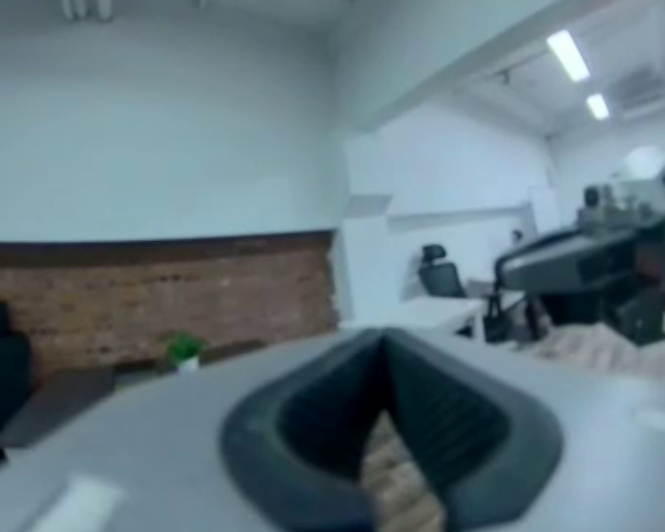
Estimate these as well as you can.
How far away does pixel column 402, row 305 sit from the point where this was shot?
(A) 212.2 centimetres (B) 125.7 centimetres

A

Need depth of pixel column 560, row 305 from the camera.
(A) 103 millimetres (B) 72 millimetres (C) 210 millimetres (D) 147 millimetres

C

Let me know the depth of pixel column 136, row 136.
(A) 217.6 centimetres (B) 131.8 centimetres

B

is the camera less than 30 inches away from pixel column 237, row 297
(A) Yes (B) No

B

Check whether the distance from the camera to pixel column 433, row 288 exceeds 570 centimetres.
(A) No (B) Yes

A

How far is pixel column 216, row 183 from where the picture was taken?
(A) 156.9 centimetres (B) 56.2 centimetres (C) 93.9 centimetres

A

